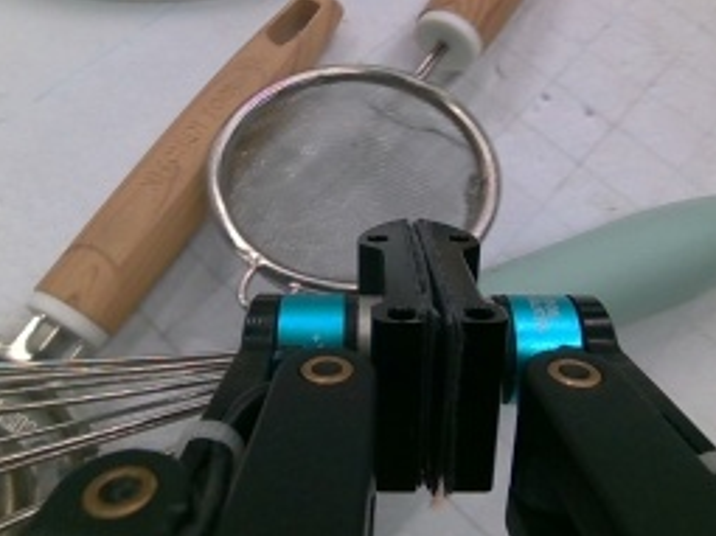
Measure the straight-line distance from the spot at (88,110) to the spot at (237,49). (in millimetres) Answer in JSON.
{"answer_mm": 48}

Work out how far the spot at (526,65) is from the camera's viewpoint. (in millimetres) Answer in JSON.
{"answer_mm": 194}

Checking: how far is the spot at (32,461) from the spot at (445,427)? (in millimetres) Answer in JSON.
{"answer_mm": 85}

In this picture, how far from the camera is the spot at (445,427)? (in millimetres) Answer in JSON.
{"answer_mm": 77}

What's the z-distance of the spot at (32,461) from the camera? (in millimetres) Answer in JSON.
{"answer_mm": 117}

